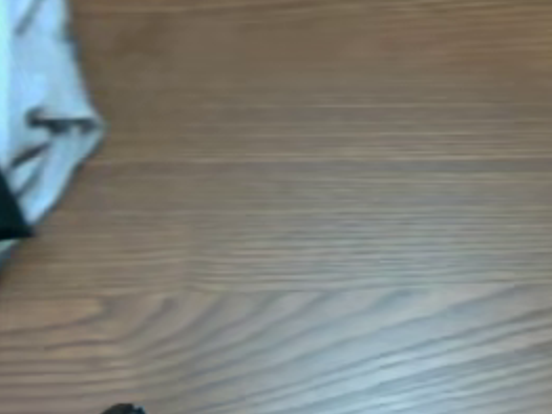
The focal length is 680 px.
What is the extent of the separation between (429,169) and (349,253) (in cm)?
8.5

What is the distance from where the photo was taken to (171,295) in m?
0.423

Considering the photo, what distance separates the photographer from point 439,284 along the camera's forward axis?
1.417 ft

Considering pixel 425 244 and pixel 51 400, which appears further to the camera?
pixel 425 244

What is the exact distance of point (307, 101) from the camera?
1.576 ft

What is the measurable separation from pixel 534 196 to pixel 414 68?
0.129 metres

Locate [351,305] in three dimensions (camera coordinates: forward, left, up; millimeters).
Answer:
(424, -48, -62)

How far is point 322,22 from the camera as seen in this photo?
0.508 meters

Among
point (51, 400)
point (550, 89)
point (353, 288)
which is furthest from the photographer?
point (550, 89)

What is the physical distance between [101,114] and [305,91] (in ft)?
0.446

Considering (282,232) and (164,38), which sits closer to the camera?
(282,232)

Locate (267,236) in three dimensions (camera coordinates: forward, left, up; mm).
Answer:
(440, 4, -19)

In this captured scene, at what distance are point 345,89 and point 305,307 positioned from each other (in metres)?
0.162

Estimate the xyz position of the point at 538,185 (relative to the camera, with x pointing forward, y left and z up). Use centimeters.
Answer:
(46.4, -18.7, 1.5)

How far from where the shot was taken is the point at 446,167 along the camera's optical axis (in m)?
0.465

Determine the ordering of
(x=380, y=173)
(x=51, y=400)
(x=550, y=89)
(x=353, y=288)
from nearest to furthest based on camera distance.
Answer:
1. (x=51, y=400)
2. (x=353, y=288)
3. (x=380, y=173)
4. (x=550, y=89)

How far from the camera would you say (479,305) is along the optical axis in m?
0.428

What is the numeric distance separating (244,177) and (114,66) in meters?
0.120

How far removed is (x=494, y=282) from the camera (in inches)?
17.08

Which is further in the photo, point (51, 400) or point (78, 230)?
point (78, 230)

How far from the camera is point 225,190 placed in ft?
1.481

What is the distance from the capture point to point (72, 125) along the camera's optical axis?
420mm

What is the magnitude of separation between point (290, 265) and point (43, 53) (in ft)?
0.624
